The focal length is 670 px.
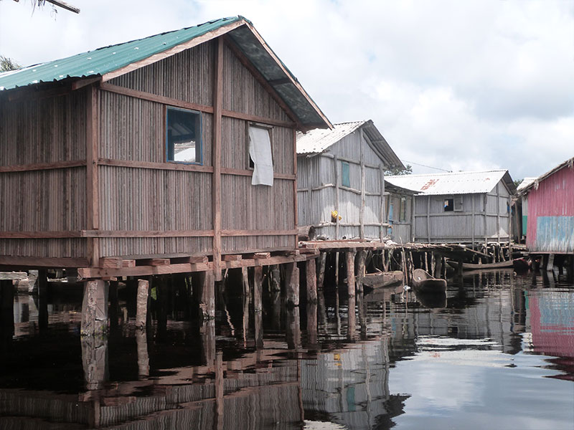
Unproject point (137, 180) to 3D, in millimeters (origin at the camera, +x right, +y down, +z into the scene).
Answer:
(-2968, -676, 13391)

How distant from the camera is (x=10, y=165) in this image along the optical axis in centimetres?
1377

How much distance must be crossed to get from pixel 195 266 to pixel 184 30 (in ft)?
17.8

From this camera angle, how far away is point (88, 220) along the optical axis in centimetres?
1238

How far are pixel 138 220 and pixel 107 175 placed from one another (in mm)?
1177

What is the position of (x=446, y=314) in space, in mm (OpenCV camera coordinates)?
(4302, 2678, 18188)

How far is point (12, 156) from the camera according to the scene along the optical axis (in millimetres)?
13789

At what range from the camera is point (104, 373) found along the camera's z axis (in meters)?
10.1

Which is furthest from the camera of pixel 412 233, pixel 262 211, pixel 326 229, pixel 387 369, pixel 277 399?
pixel 412 233

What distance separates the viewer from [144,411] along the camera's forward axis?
7.91 metres

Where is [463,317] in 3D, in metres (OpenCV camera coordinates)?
(4.52, 2.63, 17.27)

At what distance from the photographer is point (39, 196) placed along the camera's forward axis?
524 inches

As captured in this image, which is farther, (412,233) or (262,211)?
(412,233)

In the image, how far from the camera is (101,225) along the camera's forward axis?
12570 mm

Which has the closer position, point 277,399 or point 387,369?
point 277,399

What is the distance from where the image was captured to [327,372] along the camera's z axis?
33.2 ft

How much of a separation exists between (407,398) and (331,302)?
13.0 metres

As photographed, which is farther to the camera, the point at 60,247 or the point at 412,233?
the point at 412,233

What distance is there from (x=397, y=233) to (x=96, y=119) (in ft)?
80.5

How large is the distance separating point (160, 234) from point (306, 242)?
797 cm

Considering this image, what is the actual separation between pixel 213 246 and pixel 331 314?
15.2 feet

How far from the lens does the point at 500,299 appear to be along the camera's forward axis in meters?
21.9

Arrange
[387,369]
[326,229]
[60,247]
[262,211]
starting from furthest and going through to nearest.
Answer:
1. [326,229]
2. [262,211]
3. [60,247]
4. [387,369]
